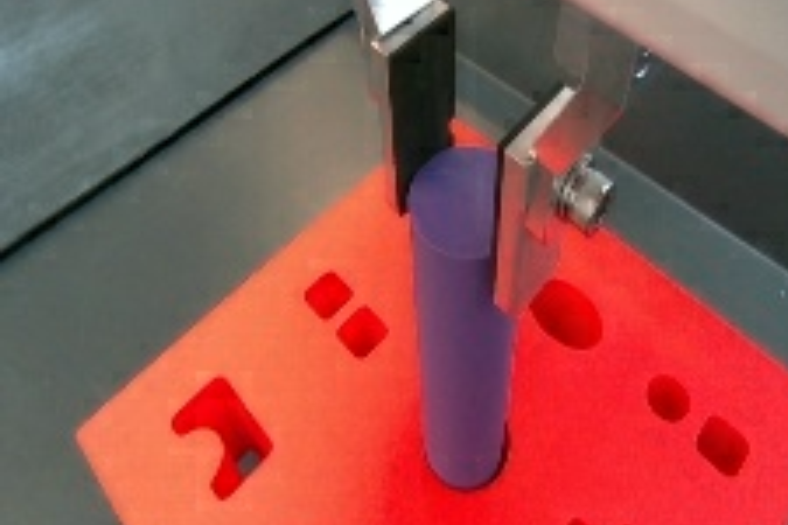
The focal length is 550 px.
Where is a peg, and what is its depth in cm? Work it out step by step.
Location: (457, 351)
Edge pixels: (419, 321), (510, 315)
Span in pixels = sqrt((510 - 419)^2 + (321 - 315)^2) = 91 px
Physical span: about 2.6 cm
Distance = focal length * physical span / span in pixels = 550 * 2.6 / 91 = 15.7 cm
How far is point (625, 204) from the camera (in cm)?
35.8
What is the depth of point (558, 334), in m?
0.279
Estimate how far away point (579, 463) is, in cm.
21.7
